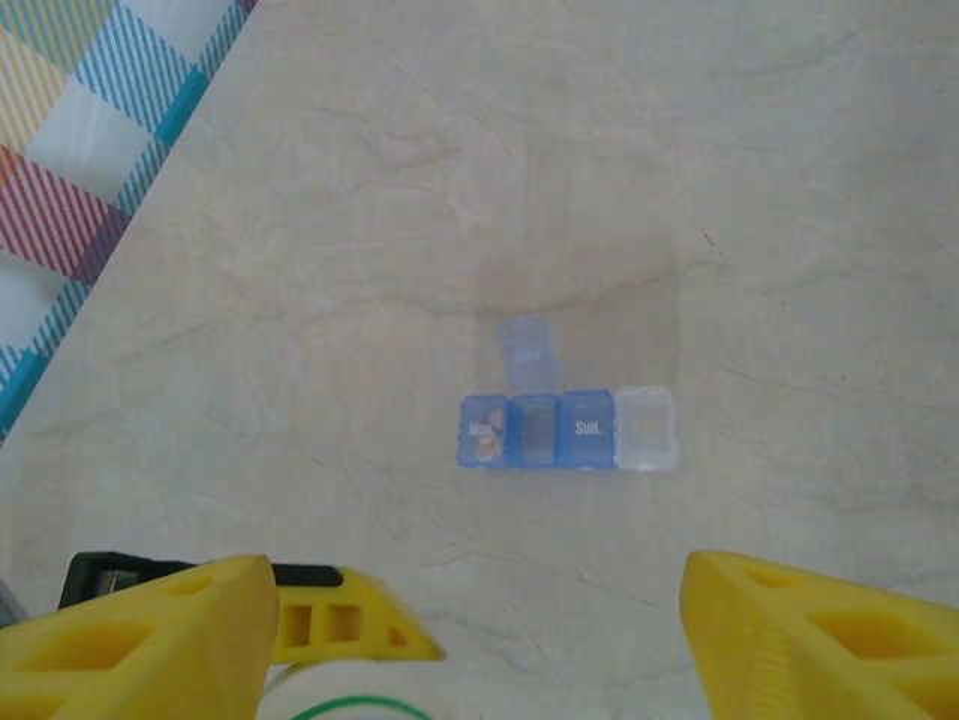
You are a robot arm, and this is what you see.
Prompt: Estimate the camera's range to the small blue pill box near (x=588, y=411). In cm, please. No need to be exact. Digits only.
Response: 30

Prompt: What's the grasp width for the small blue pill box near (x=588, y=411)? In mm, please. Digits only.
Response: 28

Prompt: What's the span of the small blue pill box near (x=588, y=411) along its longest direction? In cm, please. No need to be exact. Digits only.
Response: 4

